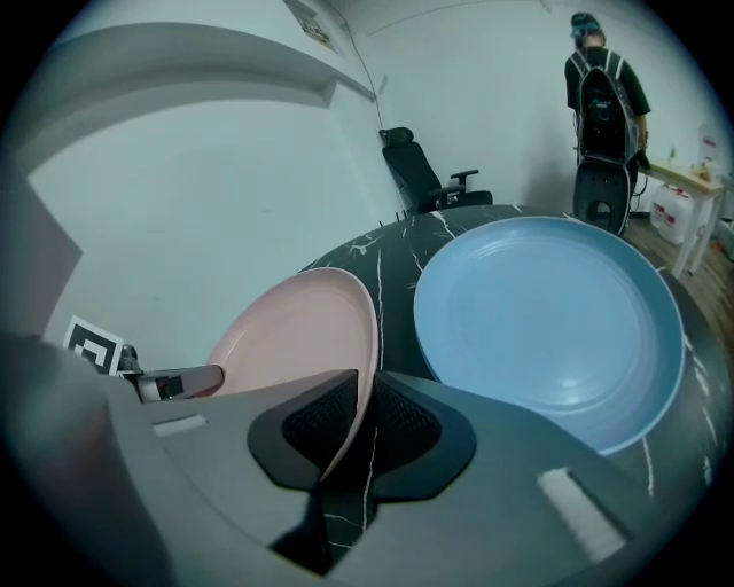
Question: If you measured straight from the point at [505, 175] to the point at [445, 143] with a ruler, what would you get?
Answer: 59.2 cm

Question: distance camera the point at [445, 143]
Answer: 113.0 cm

Question: Compare the depth of the point at [514, 229] and the point at [505, 175]. Which is farther?
Answer: the point at [505, 175]

Question: In this image, is the point at [452, 287] over 8 cm away from the camera? Reply YES or NO.
Answer: YES

Question: Measure how far the point at [313, 159] and the point at [350, 174] are from each other.
Answer: 28.5 cm

